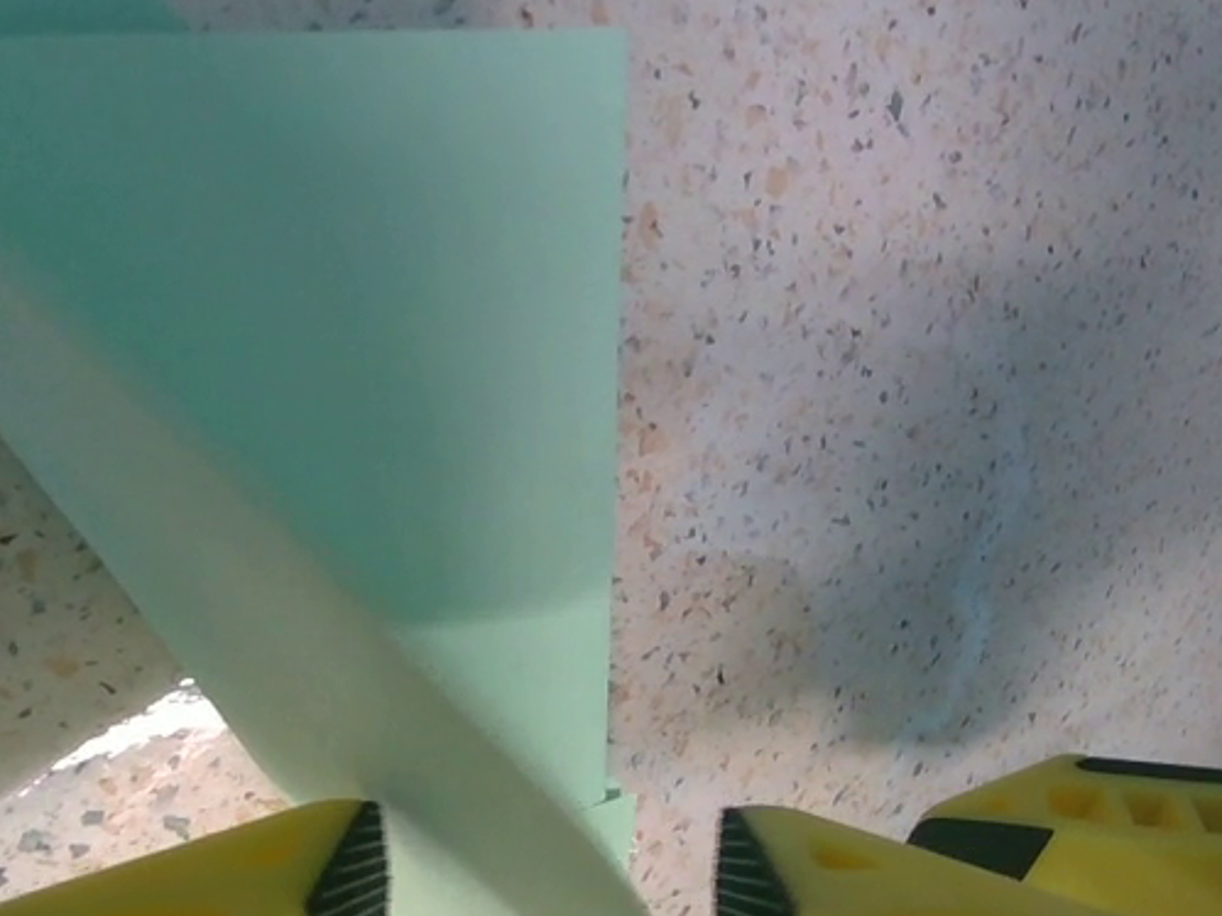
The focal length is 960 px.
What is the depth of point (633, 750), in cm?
15.5
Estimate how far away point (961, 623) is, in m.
0.208
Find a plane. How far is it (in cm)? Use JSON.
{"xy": [319, 326], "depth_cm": 9.6}
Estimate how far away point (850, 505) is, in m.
0.170
